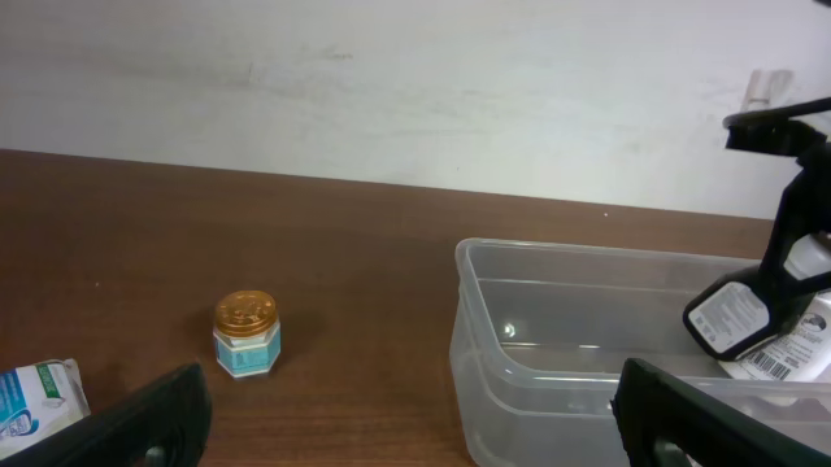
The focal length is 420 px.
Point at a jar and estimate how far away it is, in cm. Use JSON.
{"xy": [247, 323], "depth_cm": 27.6}
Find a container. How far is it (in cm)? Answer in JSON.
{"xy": [569, 309], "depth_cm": 35.0}
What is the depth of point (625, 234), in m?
0.597
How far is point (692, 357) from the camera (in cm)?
38.1
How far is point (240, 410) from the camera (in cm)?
27.3
